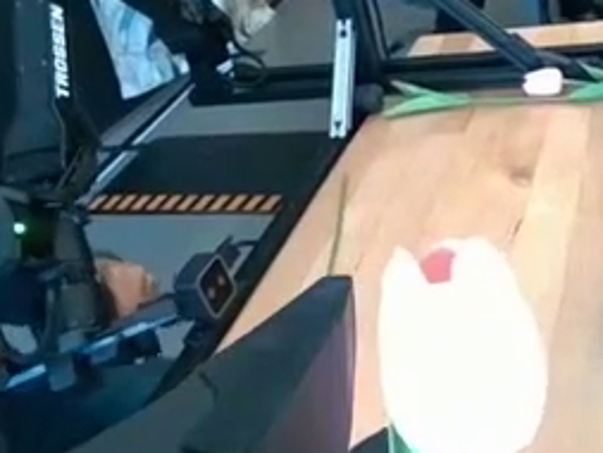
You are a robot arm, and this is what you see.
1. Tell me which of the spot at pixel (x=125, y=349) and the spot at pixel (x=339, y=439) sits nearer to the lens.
the spot at pixel (x=339, y=439)
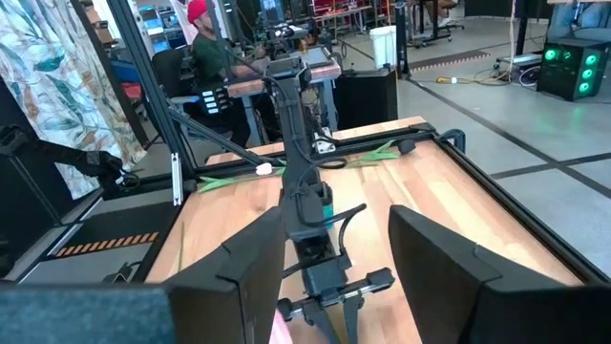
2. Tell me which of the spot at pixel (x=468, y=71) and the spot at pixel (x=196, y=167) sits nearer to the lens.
the spot at pixel (x=196, y=167)
